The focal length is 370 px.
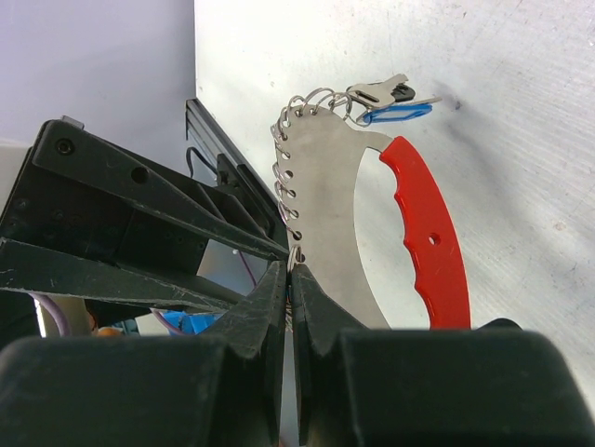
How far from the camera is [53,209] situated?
6.62 inches

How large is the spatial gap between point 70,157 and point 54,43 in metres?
0.562

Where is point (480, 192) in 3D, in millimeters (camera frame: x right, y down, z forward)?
(119, -19, 235)

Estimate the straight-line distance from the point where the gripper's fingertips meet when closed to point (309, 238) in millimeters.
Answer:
21

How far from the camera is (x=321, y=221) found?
0.168 meters

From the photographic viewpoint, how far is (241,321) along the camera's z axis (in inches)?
3.31

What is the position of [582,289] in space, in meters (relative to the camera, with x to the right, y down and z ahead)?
(0.154, 0.036, 0.195)

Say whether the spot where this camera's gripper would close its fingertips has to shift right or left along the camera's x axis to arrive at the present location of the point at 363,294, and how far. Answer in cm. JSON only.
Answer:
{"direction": "right", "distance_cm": 3.4}

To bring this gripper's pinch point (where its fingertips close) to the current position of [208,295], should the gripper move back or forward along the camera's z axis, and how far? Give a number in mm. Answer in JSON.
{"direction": "forward", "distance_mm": 18}

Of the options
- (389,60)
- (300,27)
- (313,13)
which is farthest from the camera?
(300,27)

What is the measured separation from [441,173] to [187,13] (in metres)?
0.585

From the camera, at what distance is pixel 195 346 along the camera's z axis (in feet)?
0.110

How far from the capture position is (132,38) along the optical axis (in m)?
0.622

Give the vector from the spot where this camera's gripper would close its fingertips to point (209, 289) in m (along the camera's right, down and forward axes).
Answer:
(-0.038, 0.013, 0.025)

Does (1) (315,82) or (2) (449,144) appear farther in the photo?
(1) (315,82)

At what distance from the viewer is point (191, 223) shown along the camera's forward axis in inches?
6.56

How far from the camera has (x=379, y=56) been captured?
0.283m

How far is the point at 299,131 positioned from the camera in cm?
17.4

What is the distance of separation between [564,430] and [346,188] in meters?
0.151

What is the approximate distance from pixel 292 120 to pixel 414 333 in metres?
0.152

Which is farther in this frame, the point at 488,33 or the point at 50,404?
the point at 488,33

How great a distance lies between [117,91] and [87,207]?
58.1 centimetres

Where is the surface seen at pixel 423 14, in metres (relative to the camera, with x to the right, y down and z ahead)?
(0.085, -0.138, 0.242)

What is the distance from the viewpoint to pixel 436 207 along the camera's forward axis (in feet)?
0.584

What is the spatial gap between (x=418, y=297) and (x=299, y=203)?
0.607 ft

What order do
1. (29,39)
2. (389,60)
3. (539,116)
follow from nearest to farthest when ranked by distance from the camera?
1. (539,116)
2. (389,60)
3. (29,39)

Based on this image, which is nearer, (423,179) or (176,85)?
(423,179)
